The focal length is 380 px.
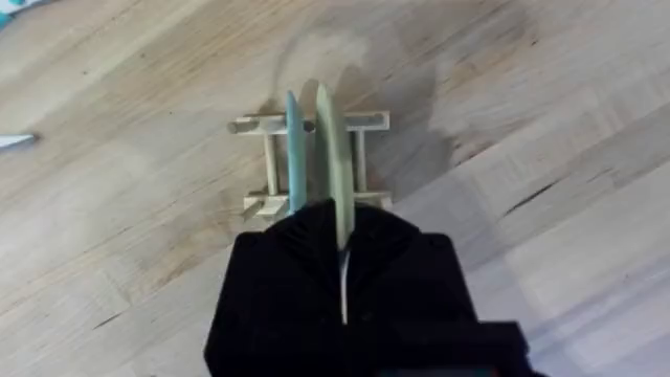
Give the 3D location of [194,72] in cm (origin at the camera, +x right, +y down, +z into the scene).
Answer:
(-12.4, -9.4, 32.6)

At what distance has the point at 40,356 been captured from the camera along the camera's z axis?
37.1 centimetres

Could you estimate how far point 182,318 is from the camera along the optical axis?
14.25 inches

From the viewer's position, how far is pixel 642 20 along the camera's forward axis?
31.2 centimetres

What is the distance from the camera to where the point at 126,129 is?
1.098 feet

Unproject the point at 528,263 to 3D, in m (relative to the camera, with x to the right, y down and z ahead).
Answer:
(0.171, 0.073, 0.346)

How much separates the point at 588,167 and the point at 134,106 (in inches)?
15.63

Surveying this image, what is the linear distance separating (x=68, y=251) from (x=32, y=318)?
7.9 cm

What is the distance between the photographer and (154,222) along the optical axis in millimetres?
348

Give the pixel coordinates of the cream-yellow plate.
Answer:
(329,157)

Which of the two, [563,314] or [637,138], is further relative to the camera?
[563,314]

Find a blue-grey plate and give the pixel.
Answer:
(295, 157)

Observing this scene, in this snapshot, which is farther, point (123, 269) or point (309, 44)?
point (123, 269)

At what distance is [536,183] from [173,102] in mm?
323

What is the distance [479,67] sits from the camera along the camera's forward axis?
0.320 meters

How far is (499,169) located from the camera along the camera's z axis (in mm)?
333

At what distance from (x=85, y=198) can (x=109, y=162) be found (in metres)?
0.041

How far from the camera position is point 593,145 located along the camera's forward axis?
32.8 centimetres
